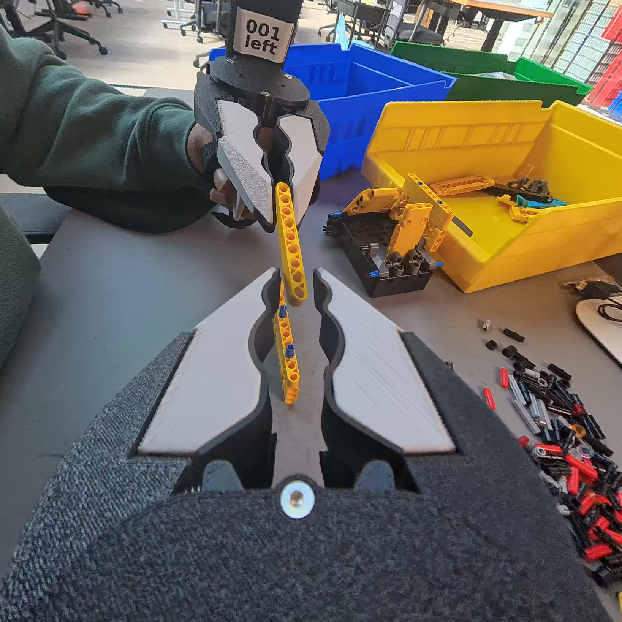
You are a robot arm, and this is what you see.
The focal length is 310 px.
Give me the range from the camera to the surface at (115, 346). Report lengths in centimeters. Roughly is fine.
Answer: 22 centimetres
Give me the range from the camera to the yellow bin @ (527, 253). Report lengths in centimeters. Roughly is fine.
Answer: 27 centimetres
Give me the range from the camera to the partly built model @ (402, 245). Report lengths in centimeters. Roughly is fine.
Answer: 26 centimetres
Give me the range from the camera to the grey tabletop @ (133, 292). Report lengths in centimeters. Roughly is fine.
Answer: 25 centimetres
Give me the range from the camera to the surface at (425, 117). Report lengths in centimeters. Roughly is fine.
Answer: 36 centimetres
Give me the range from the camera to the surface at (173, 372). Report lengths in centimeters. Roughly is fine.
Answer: 8 centimetres
